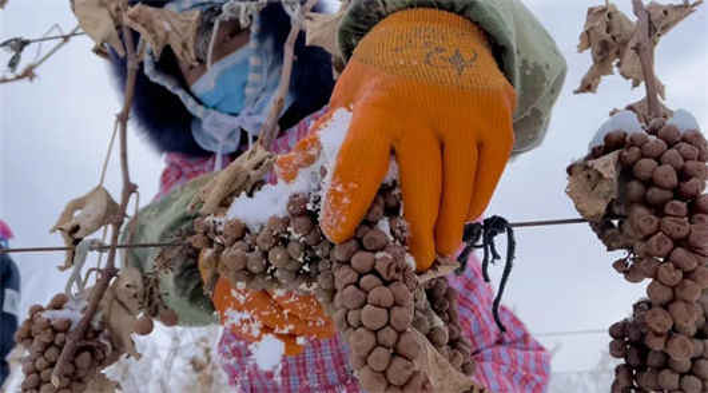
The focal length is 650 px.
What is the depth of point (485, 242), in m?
0.441
